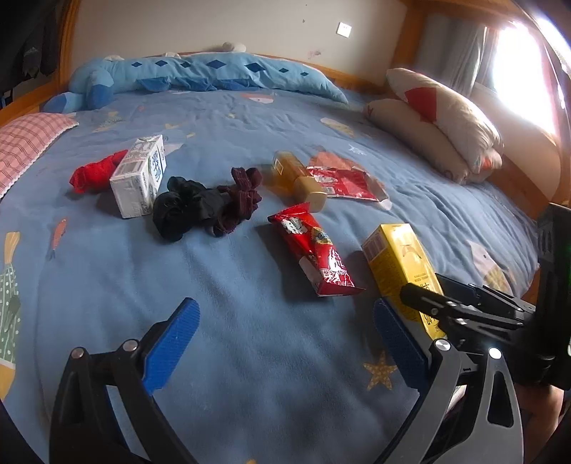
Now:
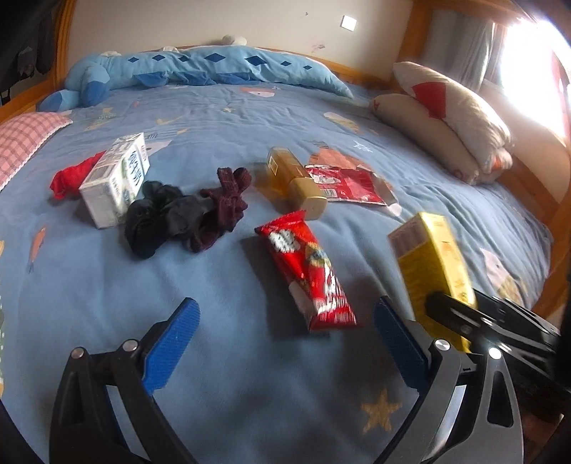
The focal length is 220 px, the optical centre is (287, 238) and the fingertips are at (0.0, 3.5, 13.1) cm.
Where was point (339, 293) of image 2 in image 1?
[341, 266]
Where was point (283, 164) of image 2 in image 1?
[287, 165]
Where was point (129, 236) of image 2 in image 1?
[158, 223]
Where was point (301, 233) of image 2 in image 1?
[307, 220]
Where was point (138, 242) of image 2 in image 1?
[167, 228]
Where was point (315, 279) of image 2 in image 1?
[321, 254]
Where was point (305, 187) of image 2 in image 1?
[308, 184]
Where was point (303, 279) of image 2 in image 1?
[311, 254]
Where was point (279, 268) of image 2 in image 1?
[290, 247]
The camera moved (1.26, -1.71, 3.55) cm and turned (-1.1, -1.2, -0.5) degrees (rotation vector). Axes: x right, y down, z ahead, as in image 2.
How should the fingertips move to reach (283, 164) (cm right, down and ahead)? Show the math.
Match in image 1: (287, 165)
Lens distortion: small
Corrected for the turn = (287, 165) rotated by (1.1, 1.2, 0.5) degrees = (292, 160)
Disparity in x = 292 − 283 = 9 px, too small to triangulate
Depth by eye ≈ 24.9 cm
Right of the camera ≈ -0.5 cm
Down from the camera ≈ -8.8 cm
Offset = (right, down, depth) − fingertips = (-0.5, -8.8, 24.9) − (0.0, 3.5, 13.1) = (-0.5, -12.3, 11.8) cm
Would closing now pinch that exact spot? no
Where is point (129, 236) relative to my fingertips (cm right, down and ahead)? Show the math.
Match in image 1: (158, 223)
Lens distortion: too large to triangulate
Depth by eye ≈ 14.3 cm
Right of the camera ≈ -12.6 cm
Down from the camera ≈ -0.2 cm
Offset = (right, down, depth) − fingertips = (-12.6, -0.2, 14.3) − (0.0, 3.5, 13.1) = (-12.6, -3.7, 1.2) cm
Would closing now pinch that exact spot? no
